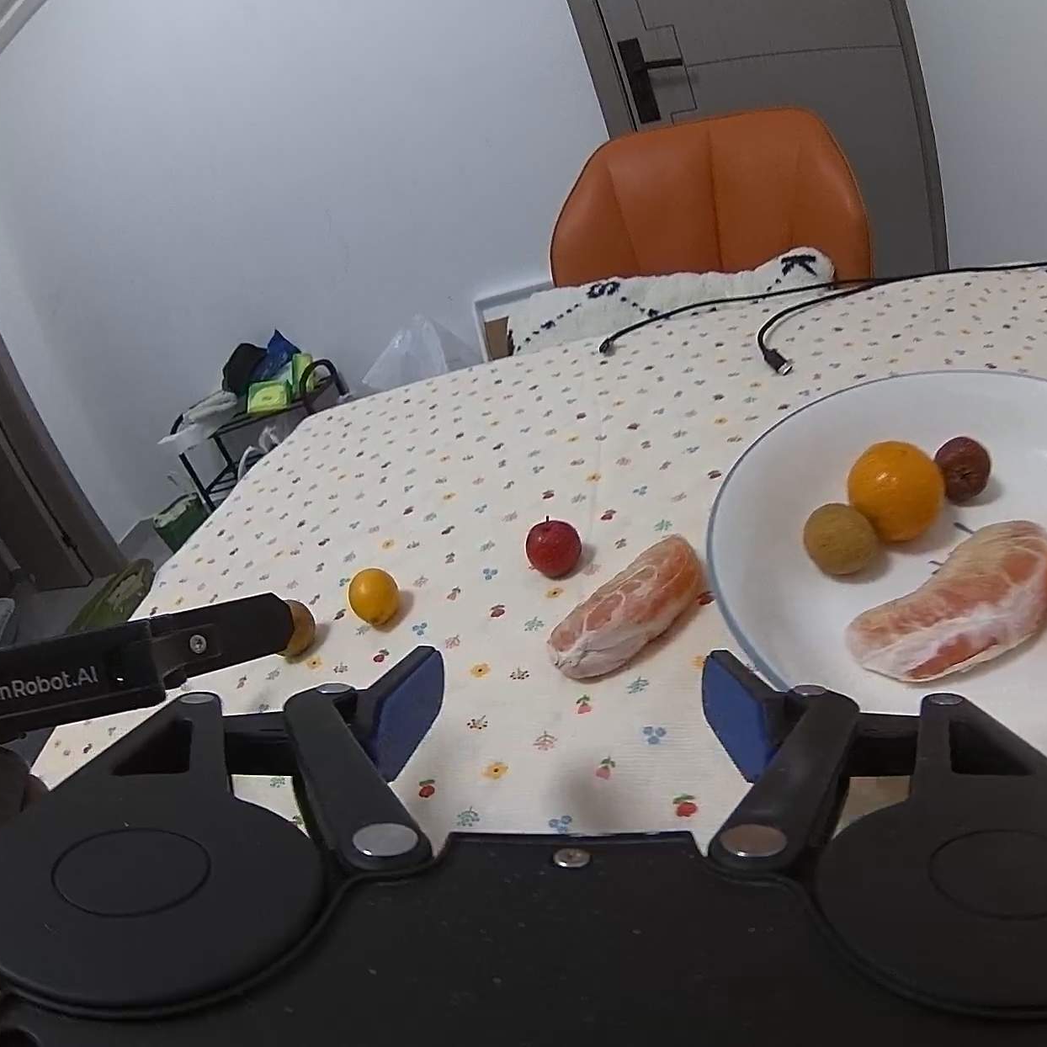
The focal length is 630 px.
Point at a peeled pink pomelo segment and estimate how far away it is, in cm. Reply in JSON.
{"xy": [990, 597], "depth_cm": 16.3}
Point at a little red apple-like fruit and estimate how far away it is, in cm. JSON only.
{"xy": [550, 543], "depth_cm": 27.3}
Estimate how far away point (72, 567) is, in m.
2.240
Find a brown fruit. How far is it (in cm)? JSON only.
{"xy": [962, 459], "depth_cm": 21.9}
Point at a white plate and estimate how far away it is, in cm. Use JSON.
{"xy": [1037, 683], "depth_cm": 15.4}
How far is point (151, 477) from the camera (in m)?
2.231
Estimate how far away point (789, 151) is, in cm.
72.3
